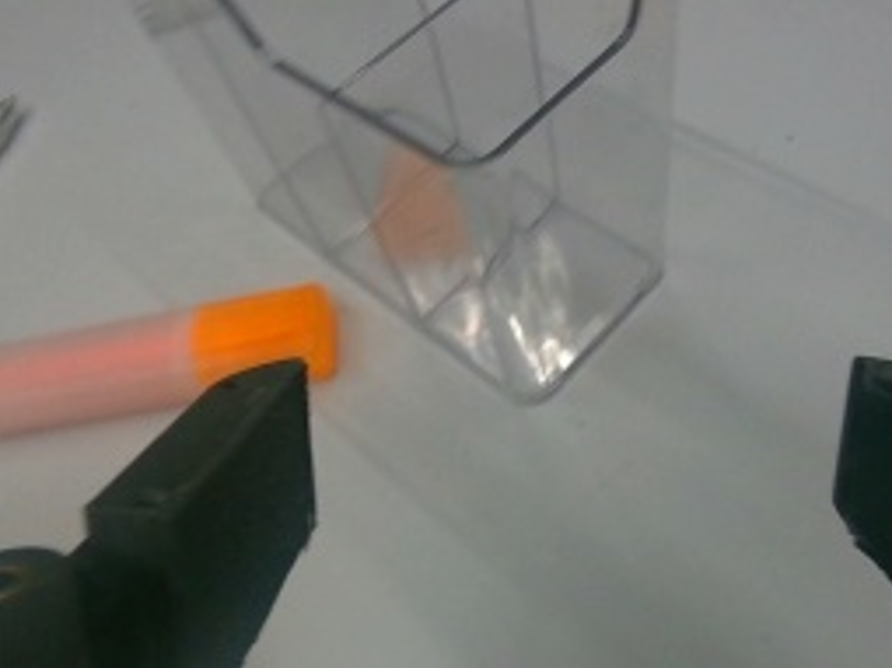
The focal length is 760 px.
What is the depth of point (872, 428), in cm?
8.9
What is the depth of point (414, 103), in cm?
26.7
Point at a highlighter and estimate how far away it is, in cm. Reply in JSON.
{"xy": [127, 368], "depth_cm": 20.4}
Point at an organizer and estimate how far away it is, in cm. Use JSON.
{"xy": [425, 78], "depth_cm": 27.3}
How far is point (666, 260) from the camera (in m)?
0.21
